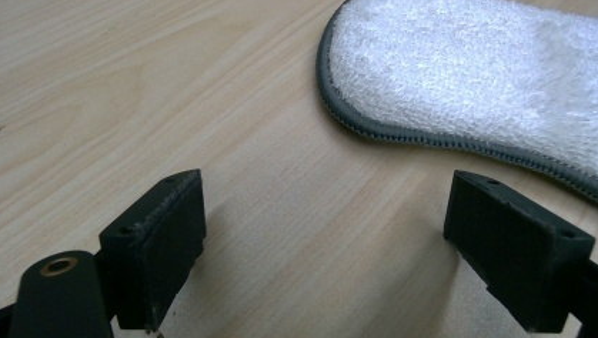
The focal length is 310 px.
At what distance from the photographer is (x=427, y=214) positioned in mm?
108

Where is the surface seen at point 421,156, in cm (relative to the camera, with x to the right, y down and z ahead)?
(4.7, -0.5, 11.9)

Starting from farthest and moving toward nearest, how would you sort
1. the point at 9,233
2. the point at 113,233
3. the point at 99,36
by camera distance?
the point at 99,36
the point at 9,233
the point at 113,233

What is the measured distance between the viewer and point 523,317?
0.067m

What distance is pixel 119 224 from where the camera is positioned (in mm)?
62

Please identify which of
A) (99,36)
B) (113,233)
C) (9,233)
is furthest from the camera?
(99,36)

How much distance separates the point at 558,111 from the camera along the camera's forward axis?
116mm

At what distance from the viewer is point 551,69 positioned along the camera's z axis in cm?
12.4

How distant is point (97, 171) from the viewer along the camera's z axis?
115 mm

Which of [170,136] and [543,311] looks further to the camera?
[170,136]

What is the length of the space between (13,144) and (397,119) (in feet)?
0.490

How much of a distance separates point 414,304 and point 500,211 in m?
0.040

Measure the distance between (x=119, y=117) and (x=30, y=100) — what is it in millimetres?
41

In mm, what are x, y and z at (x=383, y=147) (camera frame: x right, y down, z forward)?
(33, -8, 120)

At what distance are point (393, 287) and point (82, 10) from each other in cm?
19.4

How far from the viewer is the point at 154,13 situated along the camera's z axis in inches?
6.16

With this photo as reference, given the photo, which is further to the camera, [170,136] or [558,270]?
[170,136]

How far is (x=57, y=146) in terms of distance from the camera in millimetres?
120

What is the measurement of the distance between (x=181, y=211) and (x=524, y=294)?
79mm

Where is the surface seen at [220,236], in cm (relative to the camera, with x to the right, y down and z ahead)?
(-2.6, 2.3, 10.4)

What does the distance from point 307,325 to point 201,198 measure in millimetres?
49

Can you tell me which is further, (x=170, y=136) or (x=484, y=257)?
(x=170, y=136)

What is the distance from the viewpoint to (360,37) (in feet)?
0.431
